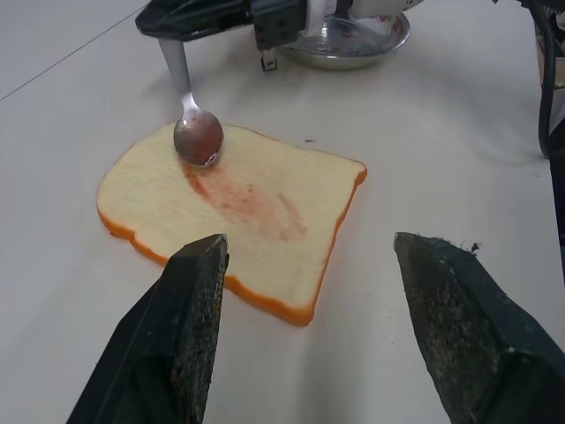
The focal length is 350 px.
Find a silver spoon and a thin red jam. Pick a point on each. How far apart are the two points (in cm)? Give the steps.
Silver spoon: pixel (197, 132), depth ≈ 19.5 cm
Thin red jam: pixel (246, 195), depth ≈ 19.8 cm
Gap across the image ≈ 4.4 cm
Depth gap = 19.8 - 19.5 = 0.3 cm
Total distance = sqrt(gap across the image^2 + depth gap^2) = sqrt(4.4^2 + 0.3^2) = 4.4 cm
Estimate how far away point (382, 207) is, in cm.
21.0
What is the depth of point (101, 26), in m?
0.33
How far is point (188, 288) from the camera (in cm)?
7.0
